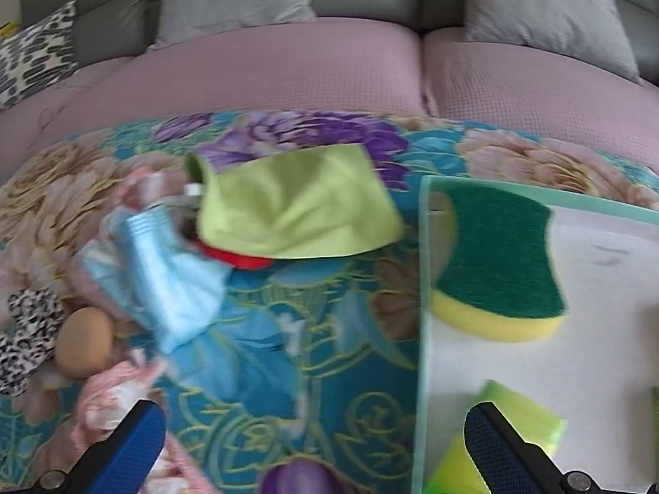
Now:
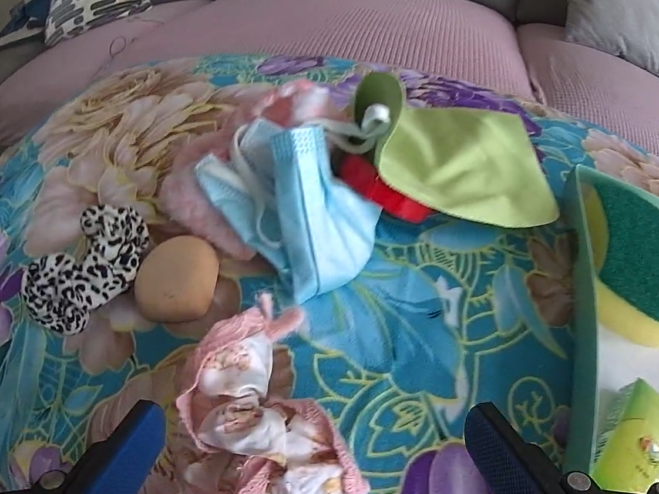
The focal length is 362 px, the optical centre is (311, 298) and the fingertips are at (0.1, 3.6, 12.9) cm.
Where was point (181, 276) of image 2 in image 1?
[82, 341]
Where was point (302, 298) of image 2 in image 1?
[167, 348]
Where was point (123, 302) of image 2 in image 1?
[49, 366]
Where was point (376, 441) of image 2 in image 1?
[233, 459]
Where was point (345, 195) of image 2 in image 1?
[185, 260]
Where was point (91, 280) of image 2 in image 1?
[21, 351]
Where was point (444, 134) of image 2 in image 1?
[291, 177]
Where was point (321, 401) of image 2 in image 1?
[189, 429]
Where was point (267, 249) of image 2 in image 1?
[136, 313]
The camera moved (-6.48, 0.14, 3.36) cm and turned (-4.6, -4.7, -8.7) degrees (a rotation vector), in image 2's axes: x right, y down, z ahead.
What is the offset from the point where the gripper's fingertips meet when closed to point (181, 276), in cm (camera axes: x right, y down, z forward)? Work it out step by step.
Same point in image 1: (82, 341)
Lens distortion: too large to triangulate
Estimated depth ≈ 17.8 cm
Right of the camera ≈ -6.7 cm
Down from the camera ≈ -1.1 cm
Offset = (right, down, depth) - fingertips = (-6.7, -1.1, 17.8) - (0.1, 3.6, 12.9) = (-6.8, -4.7, 4.9) cm
Between the fingers? no
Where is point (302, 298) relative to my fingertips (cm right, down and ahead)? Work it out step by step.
Same point in image 1: (167, 348)
Lens distortion: too large to triangulate
Estimated depth ≈ 17.2 cm
Right of the camera = (x - centre x) * depth / focal length = (302 - 311) * 17.2 / 362 = -0.4 cm
Down from the camera = (y - centre y) * depth / focal length = (298 - 298) * 17.2 / 362 = 0.0 cm
Offset = (right, down, depth) - fingertips = (-0.4, 0.0, 17.2) - (0.1, 3.6, 12.9) = (-0.5, -3.6, 4.3) cm
Between the fingers? no
